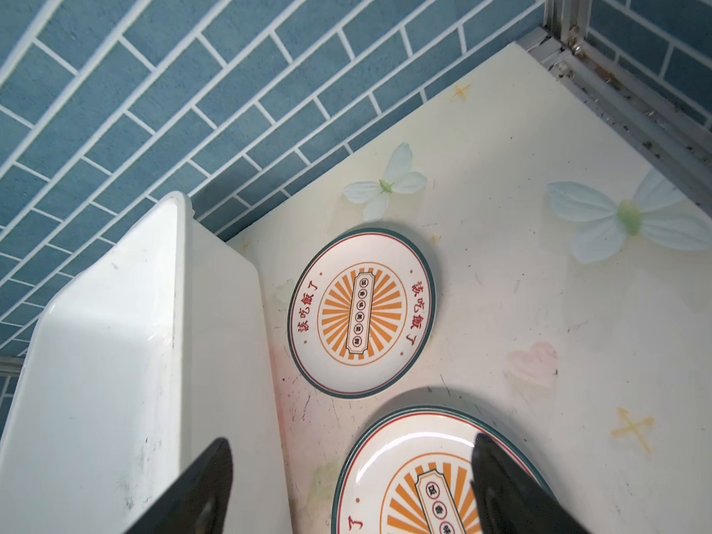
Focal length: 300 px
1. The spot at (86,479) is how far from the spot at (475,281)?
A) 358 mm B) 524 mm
B
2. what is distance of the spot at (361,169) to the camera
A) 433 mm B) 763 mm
A
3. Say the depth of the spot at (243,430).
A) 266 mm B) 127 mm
A
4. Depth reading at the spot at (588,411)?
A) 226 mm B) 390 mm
A
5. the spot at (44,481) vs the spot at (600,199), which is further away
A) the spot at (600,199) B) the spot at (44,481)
B
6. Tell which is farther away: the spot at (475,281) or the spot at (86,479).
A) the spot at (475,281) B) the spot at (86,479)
B
